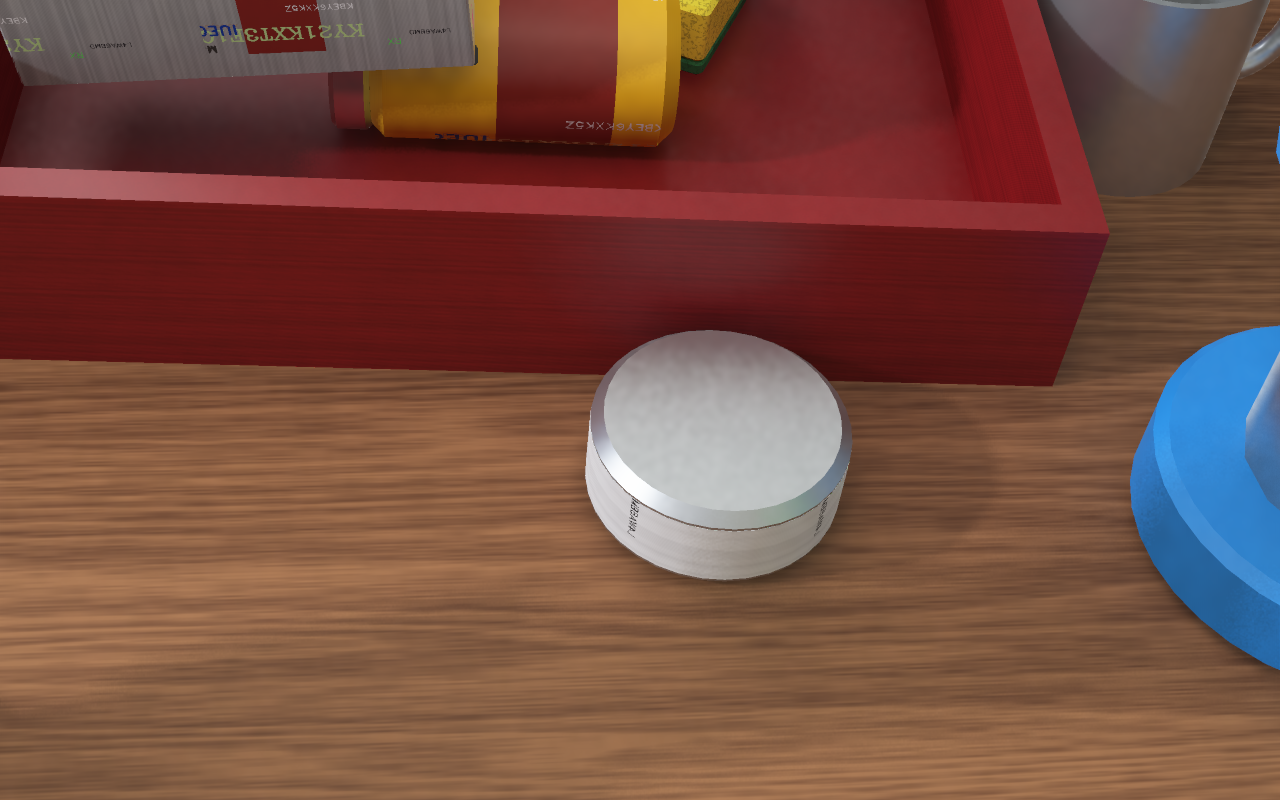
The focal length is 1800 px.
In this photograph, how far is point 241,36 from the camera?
0.62 meters

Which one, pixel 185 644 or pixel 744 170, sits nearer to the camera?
pixel 185 644

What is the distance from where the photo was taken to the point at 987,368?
0.64 m

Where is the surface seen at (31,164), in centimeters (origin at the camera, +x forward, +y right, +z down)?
(67.6, -22.9, -8.9)

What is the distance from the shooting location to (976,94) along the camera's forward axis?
27.85 inches

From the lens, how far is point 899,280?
0.60m

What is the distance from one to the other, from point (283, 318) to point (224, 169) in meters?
0.10

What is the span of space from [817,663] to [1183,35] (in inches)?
11.03

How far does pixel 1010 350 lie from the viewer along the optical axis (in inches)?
24.87

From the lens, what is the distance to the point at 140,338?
61.0cm

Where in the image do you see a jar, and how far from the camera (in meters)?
[534, 78], 0.663 meters

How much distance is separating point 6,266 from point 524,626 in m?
0.20

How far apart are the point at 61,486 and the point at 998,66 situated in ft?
1.21

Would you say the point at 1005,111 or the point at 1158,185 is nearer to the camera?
the point at 1005,111

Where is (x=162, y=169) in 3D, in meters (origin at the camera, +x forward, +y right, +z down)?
(0.680, -0.181, -0.087)

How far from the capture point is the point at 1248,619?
56.1 centimetres

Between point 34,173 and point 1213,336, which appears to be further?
point 1213,336

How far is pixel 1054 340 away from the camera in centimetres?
62.9
